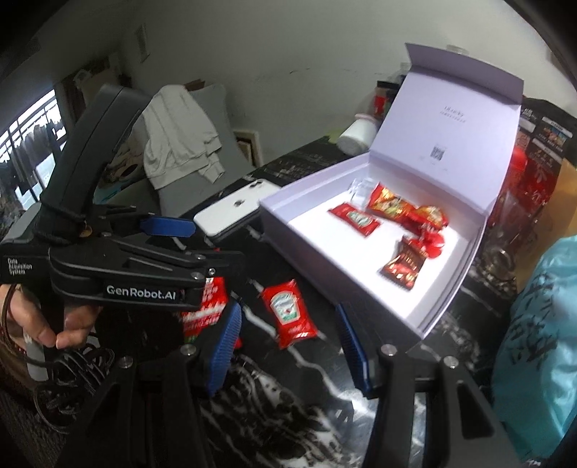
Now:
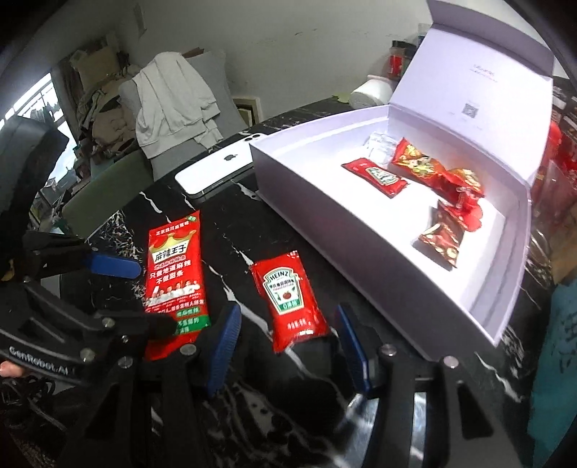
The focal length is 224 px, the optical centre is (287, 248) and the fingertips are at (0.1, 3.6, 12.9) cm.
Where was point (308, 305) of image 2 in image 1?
[303, 317]
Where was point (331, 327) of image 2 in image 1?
[318, 332]
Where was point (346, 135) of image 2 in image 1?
[333, 184]
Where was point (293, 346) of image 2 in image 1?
[293, 345]
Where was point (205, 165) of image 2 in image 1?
[218, 209]
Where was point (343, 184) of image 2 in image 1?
[328, 229]
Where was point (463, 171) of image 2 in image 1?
[427, 208]
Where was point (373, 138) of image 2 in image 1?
[354, 184]
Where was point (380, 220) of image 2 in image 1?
[354, 257]
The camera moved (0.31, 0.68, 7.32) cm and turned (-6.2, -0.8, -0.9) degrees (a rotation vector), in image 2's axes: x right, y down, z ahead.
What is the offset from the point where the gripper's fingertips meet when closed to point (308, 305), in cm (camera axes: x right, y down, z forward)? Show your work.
In image 1: (303, 317)
Lens distortion: too large to triangulate
Estimated depth ≈ 14.4 cm
Right of the camera = (x - centre x) * depth / focal length = (308 - 287) * 14.4 / 224 = 1.4 cm
Down from the camera = (y - centre y) * depth / focal length = (305 - 248) * 14.4 / 224 = 3.7 cm
From the fingertips = (right, down, depth) - fingertips = (1.4, 3.7, 14.4) - (0.1, 3.6, 12.9) = (1.3, 0.1, 1.5) cm
Between the fingers? maybe
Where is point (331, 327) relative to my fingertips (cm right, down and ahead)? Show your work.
In image 1: (318, 332)
Lens distortion: small
With the camera's turn undone = (318, 332) rotated by (6.2, 0.8, 0.9) degrees = (319, 306)
Shift in y = 306 - 327 = -21 px
Pixels from centre = 306 - 248 = 58 px
Depth = (focal length * move down - pixels from centre * move ahead) / shift = (224 * 0.68 - 58 * 7.32) / (-21) = (152.32 - 424.56) / (-21) = -272.24 / (-21) = 13.0 cm
Right of the camera ≈ 2.7 cm
Down from the camera ≈ 4.9 cm
From the fingertips = (right, down, depth) - fingertips = (2.7, 4.9, 13.0) - (0.1, 3.6, 12.9) = (2.6, 1.3, 0.1) cm
Between the fingers? maybe
